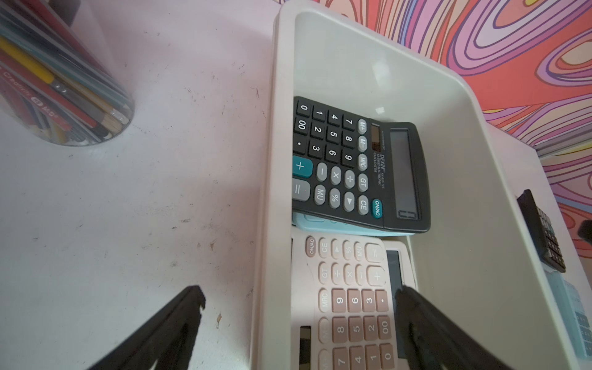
Looking down the gripper's axis, the fingertips are behind the stowed calculators at (346, 163) by 127 mm.
Depth aside, aligning with the stowed calculators at (346, 163) needs a move of 48 mm right and 11 mm up.
